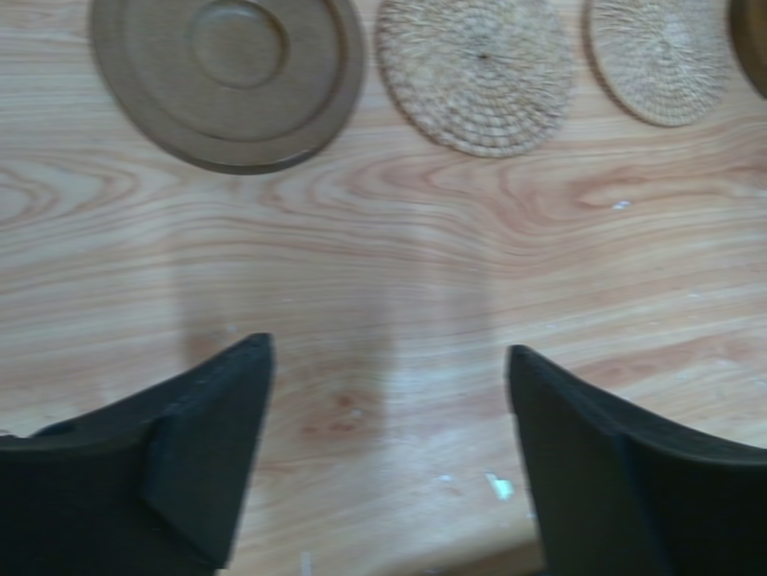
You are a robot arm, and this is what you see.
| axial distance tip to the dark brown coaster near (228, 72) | 11cm |
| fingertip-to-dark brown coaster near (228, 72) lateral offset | 7cm to the left |
